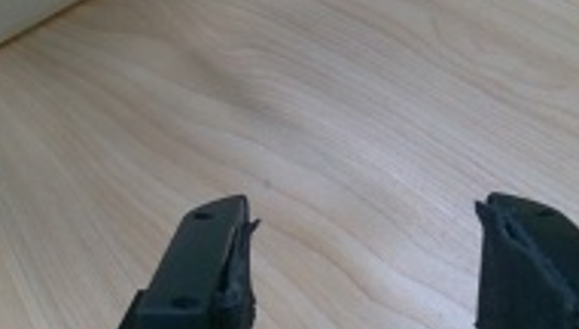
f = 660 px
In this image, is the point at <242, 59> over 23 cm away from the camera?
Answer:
yes
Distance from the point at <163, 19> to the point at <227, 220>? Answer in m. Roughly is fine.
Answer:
roughly 0.29 m
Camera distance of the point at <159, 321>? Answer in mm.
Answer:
roughly 72 mm
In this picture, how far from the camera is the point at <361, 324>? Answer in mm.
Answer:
roughly 225 mm
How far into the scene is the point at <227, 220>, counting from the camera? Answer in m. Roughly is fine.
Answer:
roughly 0.10 m
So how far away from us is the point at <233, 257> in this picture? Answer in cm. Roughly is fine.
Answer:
roughly 9 cm
